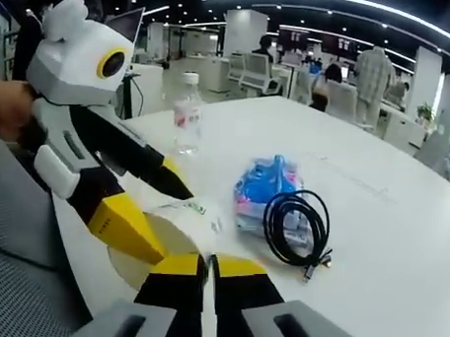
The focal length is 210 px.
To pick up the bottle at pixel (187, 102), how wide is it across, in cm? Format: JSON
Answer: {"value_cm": 5.6}
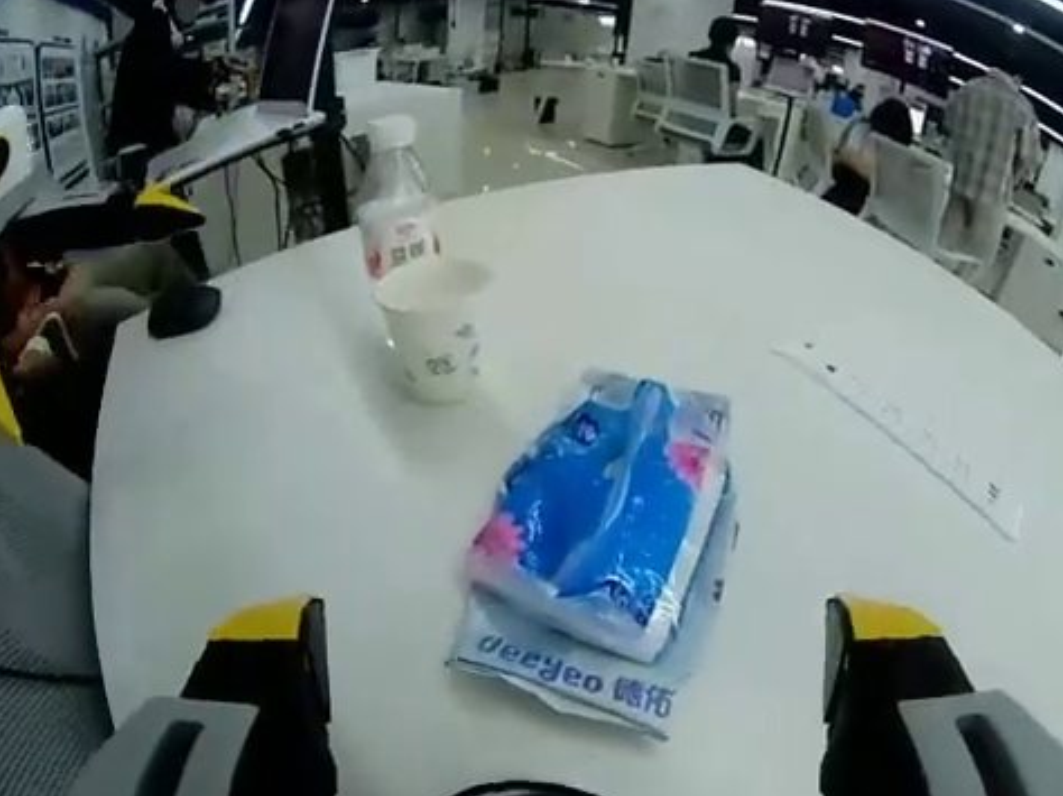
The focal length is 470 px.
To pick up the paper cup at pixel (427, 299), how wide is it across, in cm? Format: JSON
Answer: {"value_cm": 5.7}
